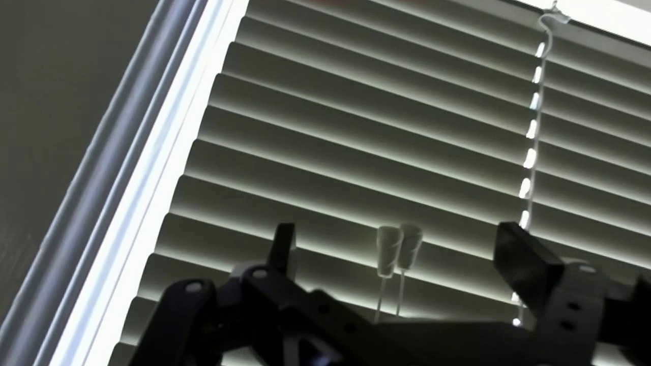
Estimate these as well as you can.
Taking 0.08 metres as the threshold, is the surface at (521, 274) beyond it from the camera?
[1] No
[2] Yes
2

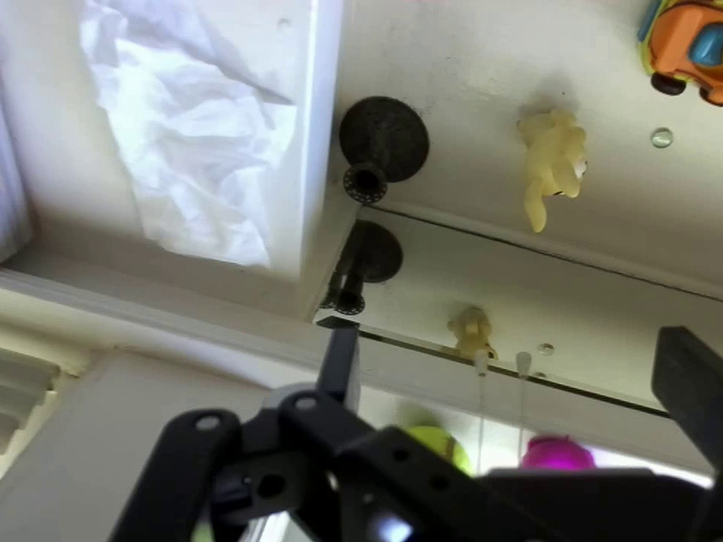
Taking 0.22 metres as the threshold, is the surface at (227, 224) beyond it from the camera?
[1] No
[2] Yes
2

